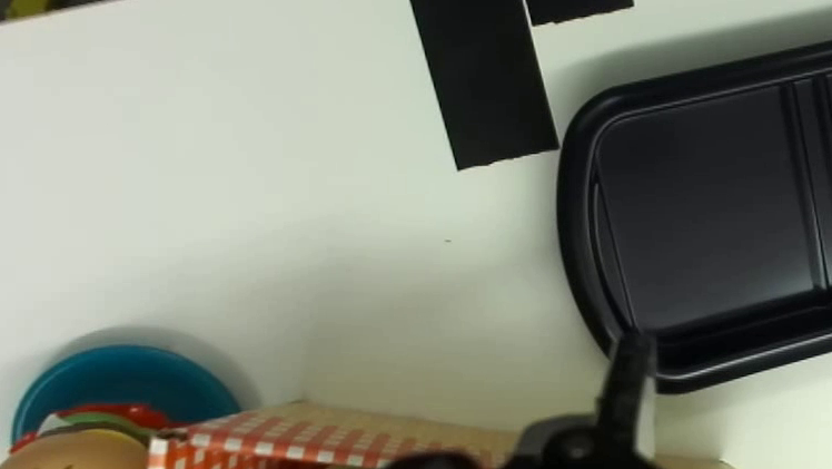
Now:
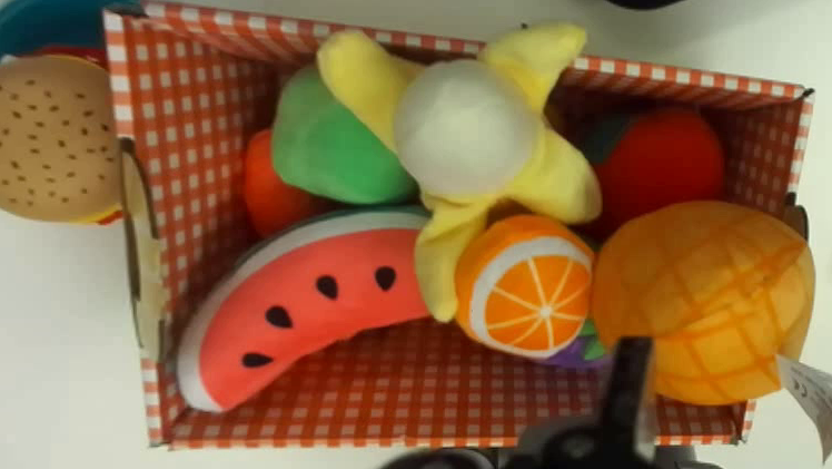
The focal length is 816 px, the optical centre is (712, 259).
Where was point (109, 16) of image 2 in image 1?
[157, 440]
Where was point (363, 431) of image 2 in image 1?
out of view
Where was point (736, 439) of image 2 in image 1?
out of view
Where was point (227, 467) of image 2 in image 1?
out of view
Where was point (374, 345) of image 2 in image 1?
out of view
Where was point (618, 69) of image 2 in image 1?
out of view
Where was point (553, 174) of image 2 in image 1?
out of view
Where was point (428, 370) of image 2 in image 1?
out of view
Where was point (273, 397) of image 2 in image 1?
out of view
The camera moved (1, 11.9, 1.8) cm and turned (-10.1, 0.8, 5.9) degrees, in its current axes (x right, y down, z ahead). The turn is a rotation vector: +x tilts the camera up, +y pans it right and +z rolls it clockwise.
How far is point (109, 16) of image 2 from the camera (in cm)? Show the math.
In image 1: (157, 440)
Lens distortion: small
Corrected for the turn = (157, 440) rotated by (10.1, -0.8, -5.9) degrees = (170, 350)
Disparity in y = 350 - 16 = 334 px
Pixels from centre = 350 - 259 = 91 px
Depth = (focal length * move down - pixels from centre * move ahead) / disparity = (816 * 11.9 - 91 * 1.8) / 334 = (9710.4 - 163.8) / 334 = 9546.6 / 334 = 28.6 cm
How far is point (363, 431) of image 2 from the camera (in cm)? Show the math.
In image 1: out of view, so can't triangulate
Depth: about 36.1 cm
